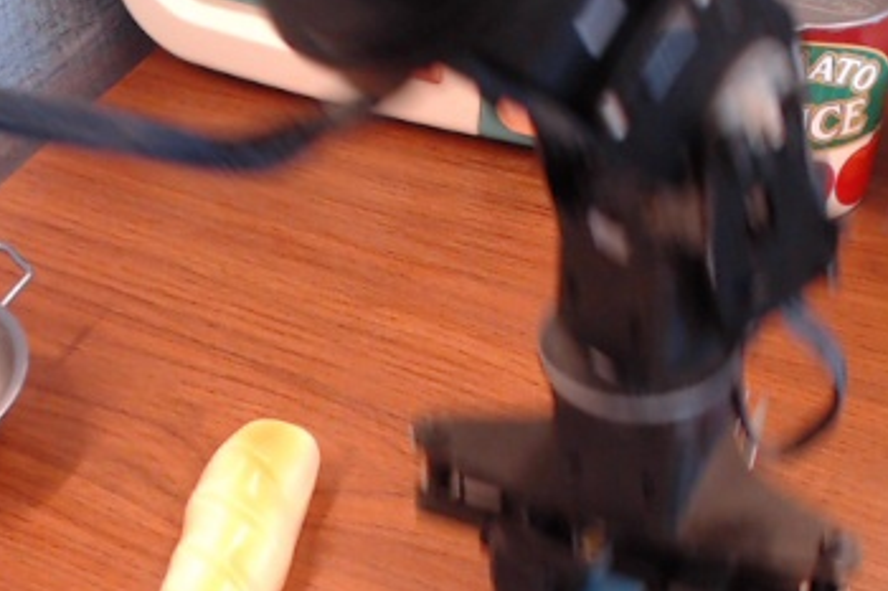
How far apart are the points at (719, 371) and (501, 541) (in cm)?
7.4
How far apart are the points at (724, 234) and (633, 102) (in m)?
0.042
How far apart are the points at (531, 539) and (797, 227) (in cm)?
10.4
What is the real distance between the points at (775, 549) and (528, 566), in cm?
5.6
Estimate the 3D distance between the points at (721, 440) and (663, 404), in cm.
5.8
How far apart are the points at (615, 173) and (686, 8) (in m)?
0.067
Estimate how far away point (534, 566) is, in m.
0.349
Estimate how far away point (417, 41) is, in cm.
18.2
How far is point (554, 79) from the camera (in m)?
0.215
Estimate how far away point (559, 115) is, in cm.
21.4
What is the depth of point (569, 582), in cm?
37.7
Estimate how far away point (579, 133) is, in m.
0.217
